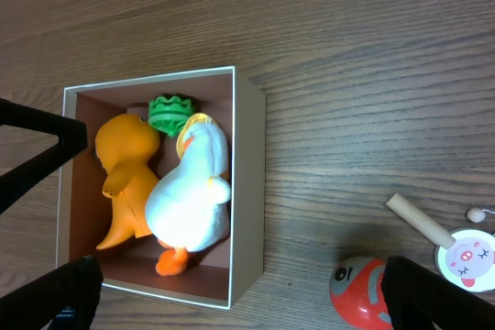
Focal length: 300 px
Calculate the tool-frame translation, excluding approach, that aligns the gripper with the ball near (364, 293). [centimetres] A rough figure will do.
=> 9 cm to the right / 11 cm down.
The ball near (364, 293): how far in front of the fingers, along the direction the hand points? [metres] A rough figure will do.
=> 0.09 m.
